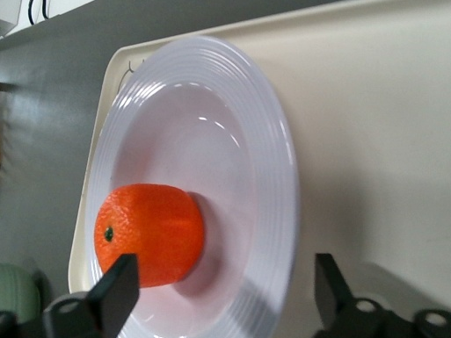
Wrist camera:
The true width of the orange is 7.1 cm.
